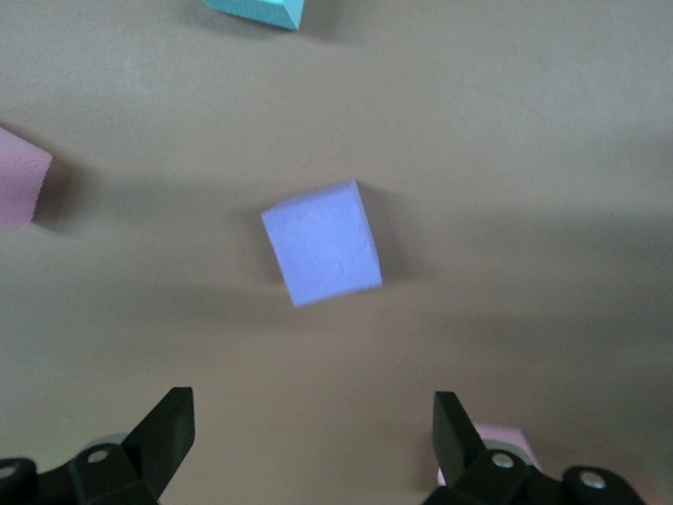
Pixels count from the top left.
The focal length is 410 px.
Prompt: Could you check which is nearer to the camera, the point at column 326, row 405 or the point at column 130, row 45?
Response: The point at column 130, row 45

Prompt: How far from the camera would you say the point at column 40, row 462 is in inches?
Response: 15.0 inches

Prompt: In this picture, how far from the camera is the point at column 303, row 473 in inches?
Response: 14.5 inches

